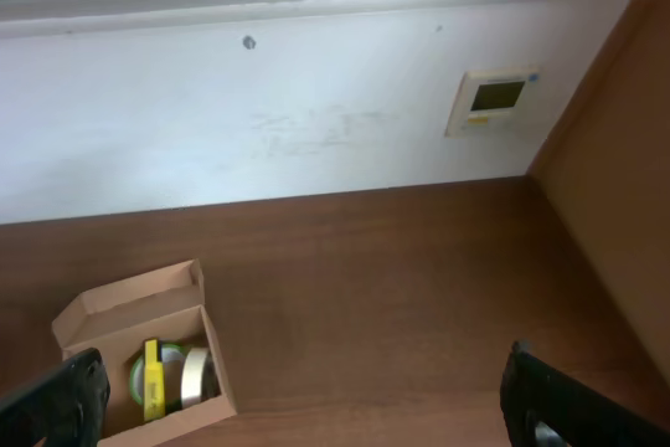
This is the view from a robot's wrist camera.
Please check if the pale tape roll near [200, 380]'s width goes beyond 0.07m. Answer in JSON.
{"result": false}
Give the true size of the pale tape roll near [200, 380] along its longest axis. Measure in meters. Roughly is fine. Answer in JSON.
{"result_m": 0.07}
